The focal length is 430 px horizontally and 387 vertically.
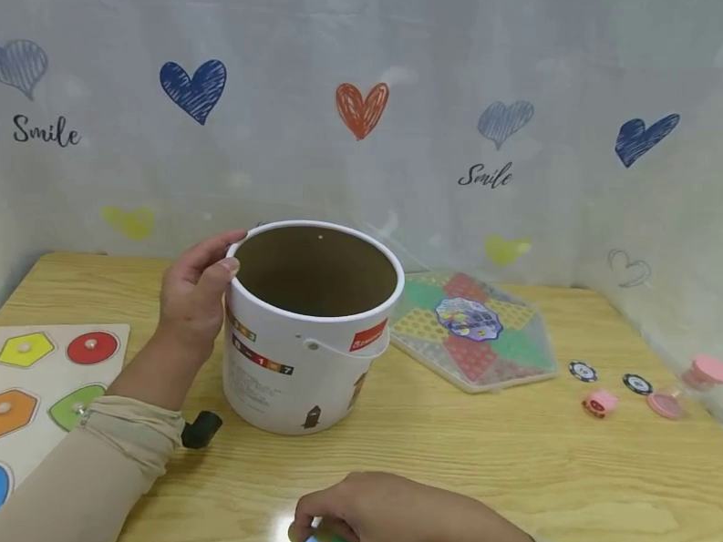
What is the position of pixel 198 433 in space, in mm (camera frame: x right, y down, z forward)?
(-161, 179, 408)

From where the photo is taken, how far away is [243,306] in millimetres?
378

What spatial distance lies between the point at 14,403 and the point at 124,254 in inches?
11.98

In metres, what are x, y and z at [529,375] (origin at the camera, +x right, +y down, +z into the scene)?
(0.235, 0.164, 0.641)

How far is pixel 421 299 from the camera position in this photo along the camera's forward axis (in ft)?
2.350

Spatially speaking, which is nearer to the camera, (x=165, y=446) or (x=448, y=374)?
(x=165, y=446)

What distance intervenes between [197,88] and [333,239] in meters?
0.264

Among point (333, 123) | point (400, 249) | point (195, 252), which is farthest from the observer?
point (400, 249)

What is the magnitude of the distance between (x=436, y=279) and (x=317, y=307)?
0.891 ft

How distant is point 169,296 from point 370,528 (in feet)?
0.935

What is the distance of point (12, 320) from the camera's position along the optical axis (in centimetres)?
53.5

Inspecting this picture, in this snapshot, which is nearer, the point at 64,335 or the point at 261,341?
the point at 261,341

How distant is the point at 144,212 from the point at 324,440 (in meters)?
0.451

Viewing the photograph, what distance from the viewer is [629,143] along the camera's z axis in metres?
0.655

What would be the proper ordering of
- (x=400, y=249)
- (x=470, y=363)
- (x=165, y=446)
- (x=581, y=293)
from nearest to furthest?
(x=165, y=446) → (x=470, y=363) → (x=400, y=249) → (x=581, y=293)

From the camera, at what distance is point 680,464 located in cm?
58.3

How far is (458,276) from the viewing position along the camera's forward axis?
0.799 m

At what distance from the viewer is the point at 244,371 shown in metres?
0.436

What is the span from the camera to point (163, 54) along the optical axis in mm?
480

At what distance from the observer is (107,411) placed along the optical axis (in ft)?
1.098

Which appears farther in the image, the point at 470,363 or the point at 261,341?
the point at 470,363

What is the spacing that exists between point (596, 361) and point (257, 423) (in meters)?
0.534

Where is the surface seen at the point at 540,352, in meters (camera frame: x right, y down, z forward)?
(0.264, 0.136, 0.680)
